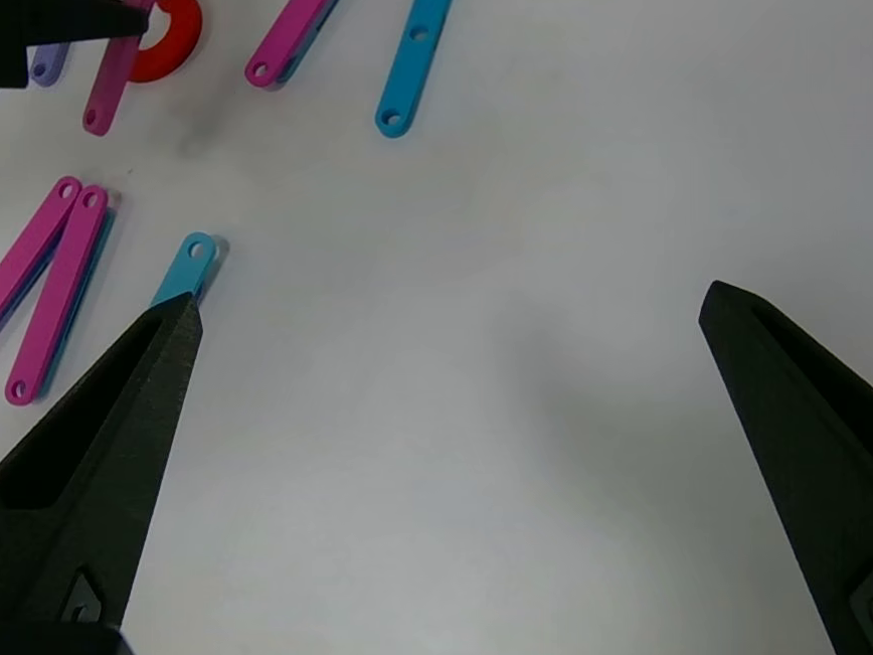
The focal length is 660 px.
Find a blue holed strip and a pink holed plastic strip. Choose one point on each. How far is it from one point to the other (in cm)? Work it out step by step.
Blue holed strip: pixel (411, 66), depth ≈ 33.9 cm
Pink holed plastic strip: pixel (58, 298), depth ≈ 36.1 cm
Offset in the image plane ≈ 22.8 cm
Depth offset = 36.1 - 33.9 = 2.2 cm
Straight-line distance = √(offset in the image plane² + depth offset²) = √(22.8² + 2.2²) = 22.9 cm
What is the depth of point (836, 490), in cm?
8.8
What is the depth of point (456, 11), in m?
0.350
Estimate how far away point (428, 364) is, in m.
0.304
